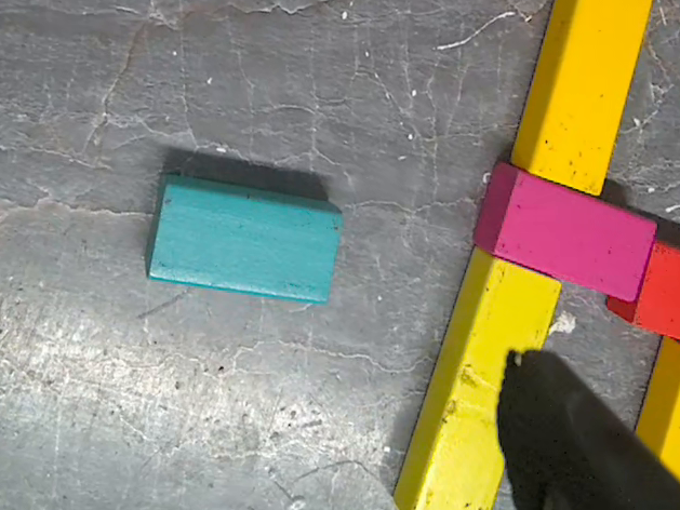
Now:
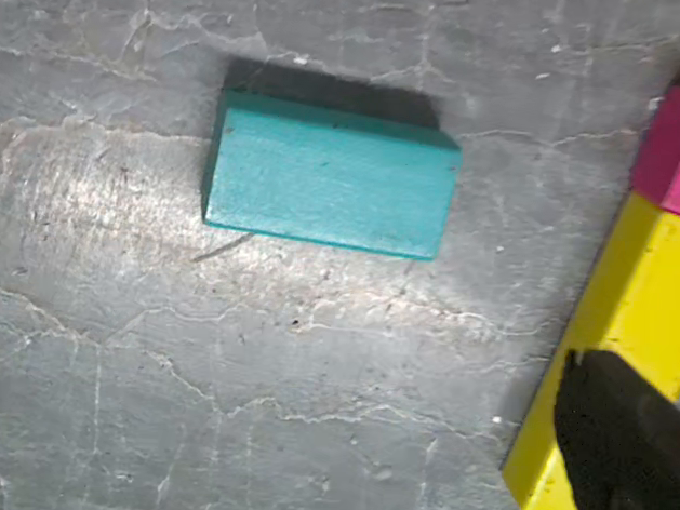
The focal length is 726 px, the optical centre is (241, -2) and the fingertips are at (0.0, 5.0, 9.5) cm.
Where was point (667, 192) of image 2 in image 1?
[496, 242]
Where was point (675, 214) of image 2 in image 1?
[503, 259]
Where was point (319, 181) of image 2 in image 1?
[236, 241]
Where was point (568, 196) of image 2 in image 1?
[428, 253]
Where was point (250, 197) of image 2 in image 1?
[184, 255]
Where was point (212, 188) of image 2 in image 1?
[154, 250]
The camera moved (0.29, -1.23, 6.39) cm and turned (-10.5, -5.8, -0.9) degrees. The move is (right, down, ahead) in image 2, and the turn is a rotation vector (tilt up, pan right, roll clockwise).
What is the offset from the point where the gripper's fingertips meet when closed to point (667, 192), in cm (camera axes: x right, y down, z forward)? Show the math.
Match in image 1: (496, 242)
Lens distortion: small
With the camera's turn undone = (496, 242) rotated by (10.5, 5.8, 0.9) degrees = (566, 112)
Parallax in x = 566 - 667 = -101 px
Pixels from centre = 566 - 241 = 325 px
Depth = (focal length × move right - pixels from centre × move ahead) / parallax = (726 × 0.29 - 325 × 6.39) / (-101) = (210.54 - 2076.75) / (-101) = -1866.21 / (-101) = 18.5 cm
Right of the camera ≈ 10.9 cm
Down from the camera ≈ 4.7 cm
Offset = (right, down, depth) - fingertips = (10.9, 4.7, 18.5) - (0.0, 5.0, 9.5) = (10.9, -0.3, 9.0) cm
Between the fingers? no
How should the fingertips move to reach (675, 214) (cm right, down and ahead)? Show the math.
Match in image 1: (503, 259)
Lens distortion: small
With the camera's turn undone = (503, 259) rotated by (10.5, 5.8, 0.9) degrees = (571, 129)
Parallax in x = 571 - 675 = -104 px
Pixels from centre = 571 - 241 = 330 px
Depth = (focal length × move right - pixels from centre × move ahead) / parallax = (726 × 0.29 - 330 × 6.39) / (-104) = (210.54 - 2108.7) / (-104) = -1898.16 / (-104) = 18.3 cm
Right of the camera ≈ 11.0 cm
Down from the camera ≈ 5.1 cm
Offset = (right, down, depth) - fingertips = (11.0, 5.1, 18.3) - (0.0, 5.0, 9.5) = (11.0, 0.1, 8.8) cm
Between the fingers? no
